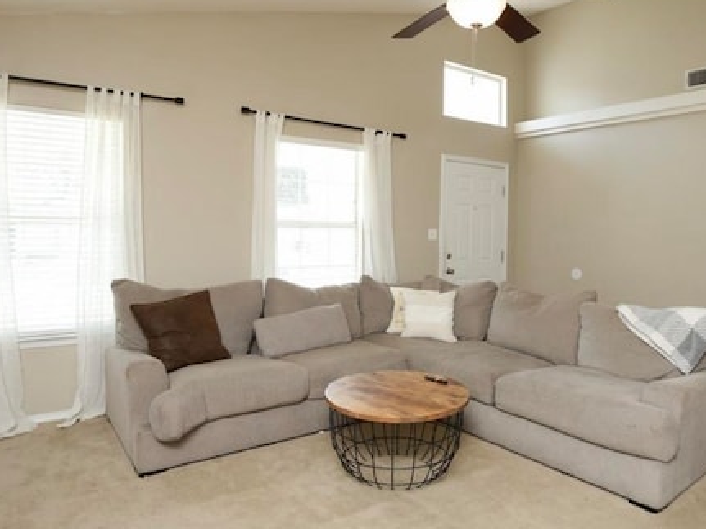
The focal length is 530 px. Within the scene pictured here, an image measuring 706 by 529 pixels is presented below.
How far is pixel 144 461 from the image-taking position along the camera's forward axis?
9.64 feet

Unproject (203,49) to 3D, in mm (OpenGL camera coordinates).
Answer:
(-1146, 1674, -4138)

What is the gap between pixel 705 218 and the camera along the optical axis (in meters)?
4.50

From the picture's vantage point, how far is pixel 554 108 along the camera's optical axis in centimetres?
576

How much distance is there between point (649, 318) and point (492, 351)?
1074mm

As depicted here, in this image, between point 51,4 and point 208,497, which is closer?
point 208,497

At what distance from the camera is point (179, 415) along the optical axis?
114 inches

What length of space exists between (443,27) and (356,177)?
1940 millimetres

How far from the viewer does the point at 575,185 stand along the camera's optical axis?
5.54 metres

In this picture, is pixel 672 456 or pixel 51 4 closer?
pixel 672 456

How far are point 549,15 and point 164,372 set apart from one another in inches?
216

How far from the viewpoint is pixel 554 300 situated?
11.9 feet

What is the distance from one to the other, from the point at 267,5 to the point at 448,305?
2.80 metres

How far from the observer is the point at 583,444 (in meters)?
2.73

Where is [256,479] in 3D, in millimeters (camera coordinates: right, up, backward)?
(-493, -1118, -2879)

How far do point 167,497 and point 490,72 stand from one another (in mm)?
5113

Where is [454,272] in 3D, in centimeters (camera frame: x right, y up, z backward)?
(111, -8, -561)

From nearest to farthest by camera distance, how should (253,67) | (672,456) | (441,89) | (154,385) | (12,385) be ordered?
1. (672,456)
2. (154,385)
3. (12,385)
4. (253,67)
5. (441,89)

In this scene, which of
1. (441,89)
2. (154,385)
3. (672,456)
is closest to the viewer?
(672,456)

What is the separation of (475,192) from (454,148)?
1.88ft

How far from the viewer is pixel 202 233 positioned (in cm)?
421

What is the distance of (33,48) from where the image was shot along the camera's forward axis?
3.56m

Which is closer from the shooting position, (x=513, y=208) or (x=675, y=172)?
(x=675, y=172)
